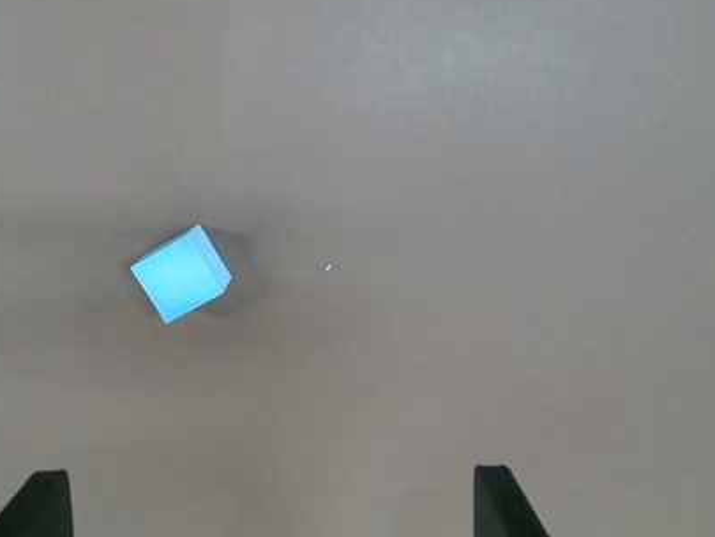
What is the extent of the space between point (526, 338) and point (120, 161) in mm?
423

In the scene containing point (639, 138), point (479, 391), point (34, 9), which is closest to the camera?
point (34, 9)

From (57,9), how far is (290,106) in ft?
0.75

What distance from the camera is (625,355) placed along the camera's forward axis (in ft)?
2.25

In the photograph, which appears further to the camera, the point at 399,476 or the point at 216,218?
the point at 399,476

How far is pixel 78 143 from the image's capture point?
618 millimetres

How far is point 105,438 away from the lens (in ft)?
2.24

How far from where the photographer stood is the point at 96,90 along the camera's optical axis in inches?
23.94

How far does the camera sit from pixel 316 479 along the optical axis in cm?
70.2

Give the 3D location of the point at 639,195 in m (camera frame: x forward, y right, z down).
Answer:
(0.651, 0.264, -0.069)

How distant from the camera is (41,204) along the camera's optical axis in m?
0.63

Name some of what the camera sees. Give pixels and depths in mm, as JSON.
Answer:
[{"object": "blue block", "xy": [182, 276], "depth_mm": 591}]

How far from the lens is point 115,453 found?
68.7 cm

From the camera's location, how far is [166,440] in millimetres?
686

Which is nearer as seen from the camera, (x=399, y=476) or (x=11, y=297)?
(x=11, y=297)

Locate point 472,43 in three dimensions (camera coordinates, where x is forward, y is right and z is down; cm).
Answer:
(61.4, 10.3, -20.4)

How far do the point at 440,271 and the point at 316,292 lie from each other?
0.12 meters

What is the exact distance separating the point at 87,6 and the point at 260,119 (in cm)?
18.6
